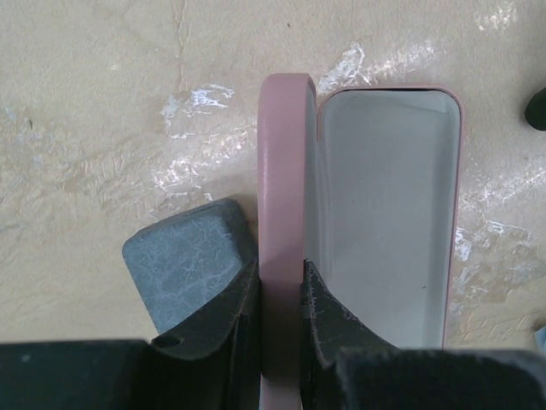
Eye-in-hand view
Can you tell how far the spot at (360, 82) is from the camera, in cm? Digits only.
19.3
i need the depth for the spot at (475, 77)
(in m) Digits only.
0.181
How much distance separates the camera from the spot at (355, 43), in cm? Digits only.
19.0
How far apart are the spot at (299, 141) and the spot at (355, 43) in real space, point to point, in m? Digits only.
0.110
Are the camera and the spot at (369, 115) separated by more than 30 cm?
no
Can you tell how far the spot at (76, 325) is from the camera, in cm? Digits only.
27.1
